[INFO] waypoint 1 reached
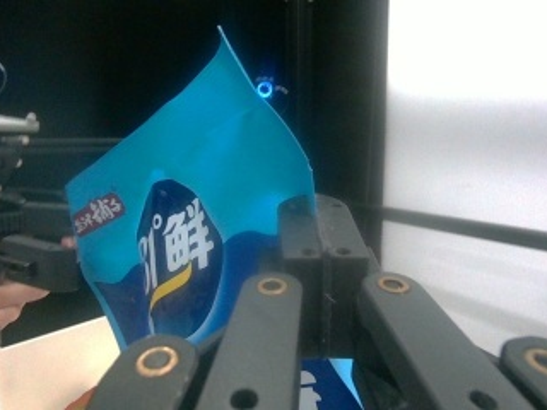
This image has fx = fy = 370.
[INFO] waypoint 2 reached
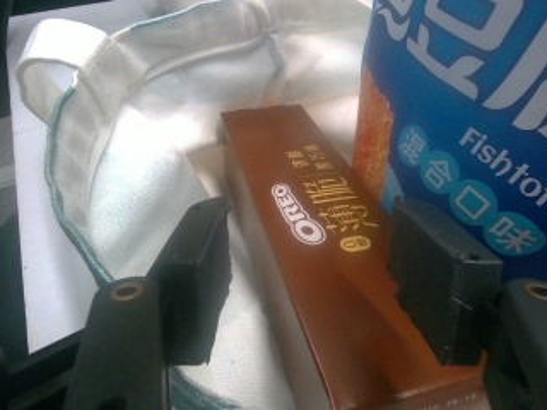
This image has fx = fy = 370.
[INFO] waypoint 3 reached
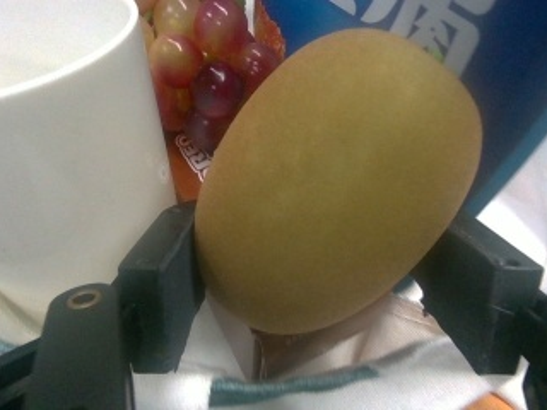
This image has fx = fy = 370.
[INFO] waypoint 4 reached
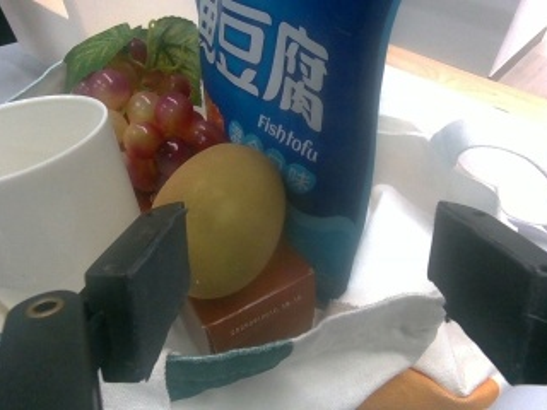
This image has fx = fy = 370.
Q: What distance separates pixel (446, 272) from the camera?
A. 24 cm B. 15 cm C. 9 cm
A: C. 9 cm
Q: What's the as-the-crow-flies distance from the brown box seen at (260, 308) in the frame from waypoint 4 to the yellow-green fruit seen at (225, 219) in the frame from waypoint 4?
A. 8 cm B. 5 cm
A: B. 5 cm
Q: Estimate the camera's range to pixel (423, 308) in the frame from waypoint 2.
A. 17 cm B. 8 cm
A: B. 8 cm
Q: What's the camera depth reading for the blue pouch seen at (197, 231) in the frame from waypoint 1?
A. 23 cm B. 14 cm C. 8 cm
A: B. 14 cm
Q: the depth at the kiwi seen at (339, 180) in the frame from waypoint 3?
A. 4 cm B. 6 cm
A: B. 6 cm
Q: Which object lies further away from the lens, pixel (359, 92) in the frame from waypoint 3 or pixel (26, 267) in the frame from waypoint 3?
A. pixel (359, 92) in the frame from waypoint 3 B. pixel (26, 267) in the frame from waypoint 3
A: B. pixel (26, 267) in the frame from waypoint 3
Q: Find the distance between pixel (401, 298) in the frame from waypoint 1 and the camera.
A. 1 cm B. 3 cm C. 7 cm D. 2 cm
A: C. 7 cm
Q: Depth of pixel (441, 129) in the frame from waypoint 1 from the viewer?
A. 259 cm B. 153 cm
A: B. 153 cm
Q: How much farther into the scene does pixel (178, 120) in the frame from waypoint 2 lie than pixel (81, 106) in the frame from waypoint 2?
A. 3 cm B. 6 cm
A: B. 6 cm
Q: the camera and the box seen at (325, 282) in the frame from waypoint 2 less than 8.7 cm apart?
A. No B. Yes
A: A. No
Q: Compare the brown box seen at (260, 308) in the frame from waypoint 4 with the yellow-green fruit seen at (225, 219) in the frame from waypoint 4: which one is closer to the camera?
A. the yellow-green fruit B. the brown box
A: A. the yellow-green fruit
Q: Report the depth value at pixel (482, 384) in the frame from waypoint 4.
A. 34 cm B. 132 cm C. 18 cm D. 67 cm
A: C. 18 cm
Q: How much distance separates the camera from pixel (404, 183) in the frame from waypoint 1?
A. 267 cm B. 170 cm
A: B. 170 cm
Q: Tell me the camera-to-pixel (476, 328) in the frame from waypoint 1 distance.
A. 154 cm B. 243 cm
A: A. 154 cm
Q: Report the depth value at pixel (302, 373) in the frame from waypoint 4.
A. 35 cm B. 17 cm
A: B. 17 cm
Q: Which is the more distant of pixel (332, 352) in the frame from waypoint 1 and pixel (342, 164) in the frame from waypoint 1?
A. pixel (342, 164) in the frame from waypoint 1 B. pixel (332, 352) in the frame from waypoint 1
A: A. pixel (342, 164) in the frame from waypoint 1
